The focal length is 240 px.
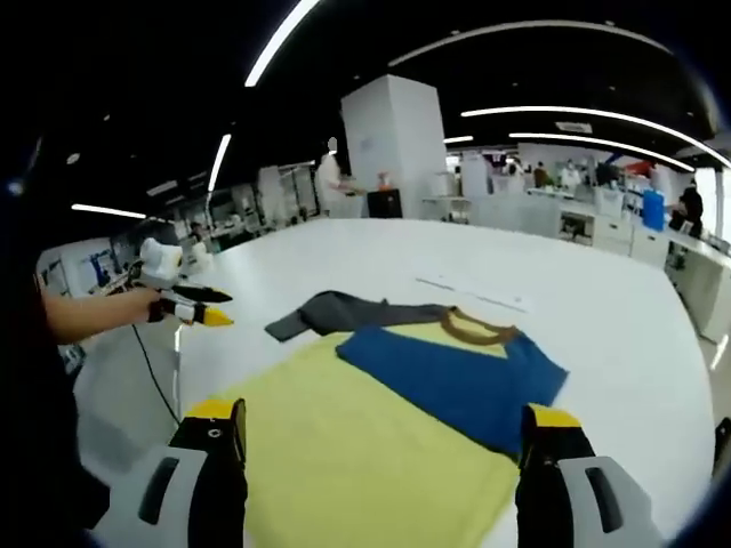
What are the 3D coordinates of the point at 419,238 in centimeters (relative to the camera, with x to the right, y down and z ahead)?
(16.2, -20.9, 91.0)

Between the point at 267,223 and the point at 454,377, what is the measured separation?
5587 millimetres

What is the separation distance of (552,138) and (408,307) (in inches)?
242.10

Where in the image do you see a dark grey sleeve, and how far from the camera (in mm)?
[321,312], 486 mm

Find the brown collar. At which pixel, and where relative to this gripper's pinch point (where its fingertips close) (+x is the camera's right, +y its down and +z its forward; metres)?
(473, 331), offset (0.141, 0.008, 0.235)

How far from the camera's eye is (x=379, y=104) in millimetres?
2432

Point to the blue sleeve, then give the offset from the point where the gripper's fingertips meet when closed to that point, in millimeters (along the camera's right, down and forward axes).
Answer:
[457, 378], offset (89, 54, 154)

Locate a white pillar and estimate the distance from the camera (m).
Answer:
(394, 143), 2.563 m

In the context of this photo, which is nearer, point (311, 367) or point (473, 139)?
point (311, 367)

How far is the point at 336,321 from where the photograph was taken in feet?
1.479

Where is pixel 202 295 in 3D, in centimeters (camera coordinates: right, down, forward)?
(-32.6, 0.6, 36.7)

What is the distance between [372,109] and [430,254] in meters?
2.923

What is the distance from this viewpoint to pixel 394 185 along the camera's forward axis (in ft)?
9.235

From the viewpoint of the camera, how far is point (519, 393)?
0.237 meters

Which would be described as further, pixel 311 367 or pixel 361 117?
pixel 361 117

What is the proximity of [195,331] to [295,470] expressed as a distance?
0.501 meters

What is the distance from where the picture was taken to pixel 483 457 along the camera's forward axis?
18.1 centimetres

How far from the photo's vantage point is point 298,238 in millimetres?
1319

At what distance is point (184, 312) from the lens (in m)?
0.276

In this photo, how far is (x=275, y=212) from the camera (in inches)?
196.96

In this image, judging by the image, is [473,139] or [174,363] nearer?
[174,363]
